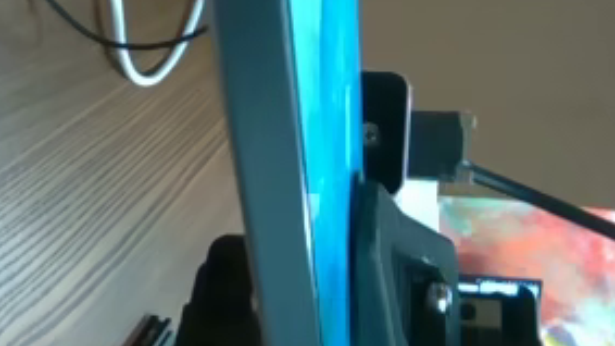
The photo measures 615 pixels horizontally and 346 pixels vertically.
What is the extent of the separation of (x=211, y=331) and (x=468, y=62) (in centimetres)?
68.0

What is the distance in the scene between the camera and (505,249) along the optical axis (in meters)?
2.488

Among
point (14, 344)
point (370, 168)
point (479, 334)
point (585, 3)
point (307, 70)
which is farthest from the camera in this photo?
point (585, 3)

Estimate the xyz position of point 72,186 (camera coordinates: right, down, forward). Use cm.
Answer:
(-16.3, 0.9, 47.9)

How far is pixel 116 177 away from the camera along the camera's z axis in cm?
53.8

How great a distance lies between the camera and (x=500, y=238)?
2.475 metres

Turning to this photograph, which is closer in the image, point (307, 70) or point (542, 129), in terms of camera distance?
point (307, 70)

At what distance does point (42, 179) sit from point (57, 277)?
0.074 meters

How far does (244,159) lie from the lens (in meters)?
0.080

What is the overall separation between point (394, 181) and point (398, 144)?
1.2 centimetres

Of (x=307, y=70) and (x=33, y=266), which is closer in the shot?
(x=307, y=70)

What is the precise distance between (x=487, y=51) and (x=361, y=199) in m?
0.725

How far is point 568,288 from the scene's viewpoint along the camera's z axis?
2473 mm

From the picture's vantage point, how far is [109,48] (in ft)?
1.652

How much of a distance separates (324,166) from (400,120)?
13.4 cm

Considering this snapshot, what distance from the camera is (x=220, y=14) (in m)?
0.070

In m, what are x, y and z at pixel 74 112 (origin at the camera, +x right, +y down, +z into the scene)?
(-0.159, -0.041, 0.471)

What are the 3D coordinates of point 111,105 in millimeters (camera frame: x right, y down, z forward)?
(-146, -50, 517)

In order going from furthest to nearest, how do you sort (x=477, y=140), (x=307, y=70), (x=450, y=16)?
1. (x=477, y=140)
2. (x=450, y=16)
3. (x=307, y=70)

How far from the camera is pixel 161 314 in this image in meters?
0.652

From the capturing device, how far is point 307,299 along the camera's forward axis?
9.2 cm

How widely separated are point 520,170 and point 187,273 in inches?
16.76
